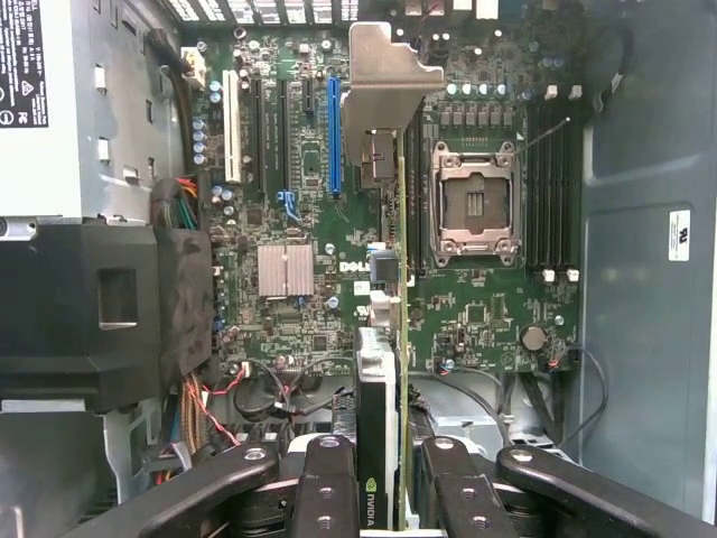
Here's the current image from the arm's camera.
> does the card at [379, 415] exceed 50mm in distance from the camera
yes
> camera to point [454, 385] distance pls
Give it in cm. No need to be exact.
~35cm
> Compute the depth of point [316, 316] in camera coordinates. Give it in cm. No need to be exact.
~37cm
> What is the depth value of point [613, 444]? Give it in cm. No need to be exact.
~33cm
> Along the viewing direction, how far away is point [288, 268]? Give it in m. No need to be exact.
~0.36m
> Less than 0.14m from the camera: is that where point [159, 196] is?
no
